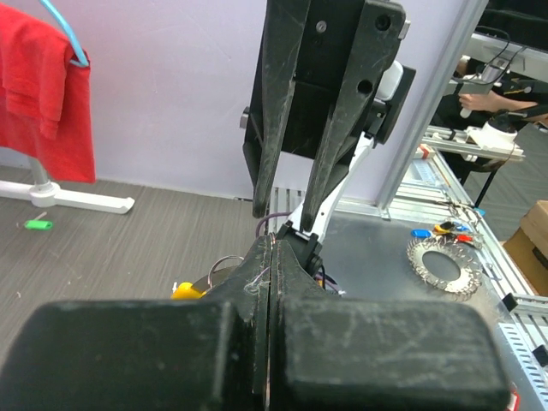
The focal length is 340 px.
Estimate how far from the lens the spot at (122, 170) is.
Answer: 32.9 in
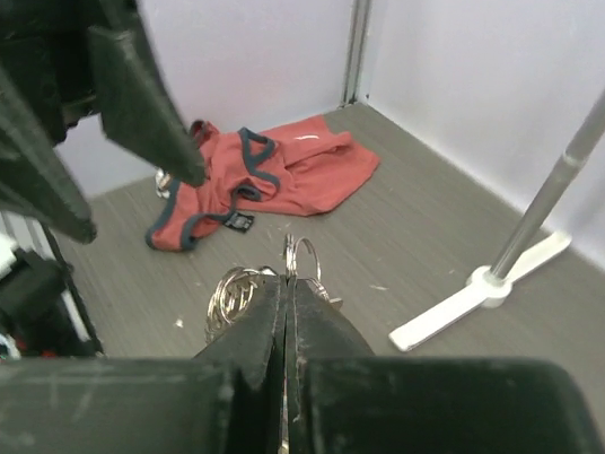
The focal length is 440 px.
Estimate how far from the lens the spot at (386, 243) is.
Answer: 28.6 in
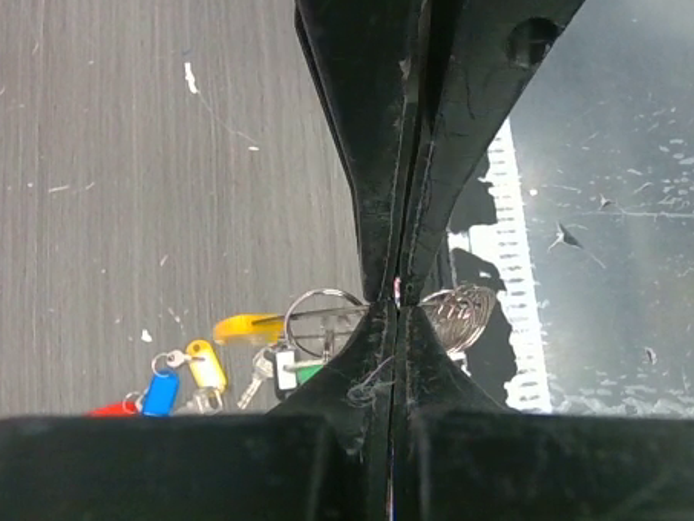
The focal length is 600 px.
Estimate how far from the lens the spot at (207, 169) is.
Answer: 21.2 in
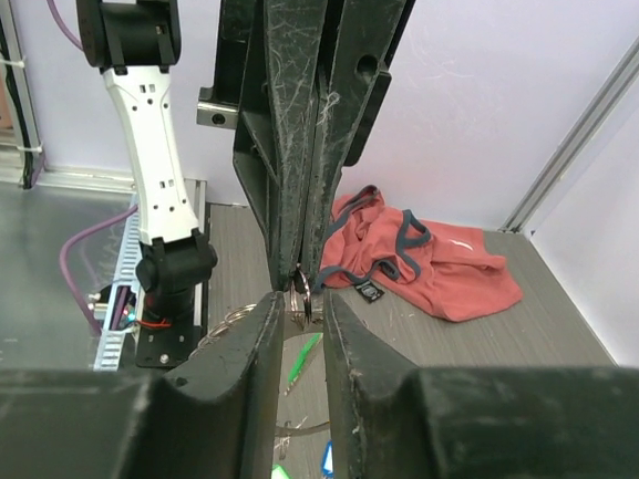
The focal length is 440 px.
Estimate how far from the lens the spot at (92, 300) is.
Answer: 23.2 in
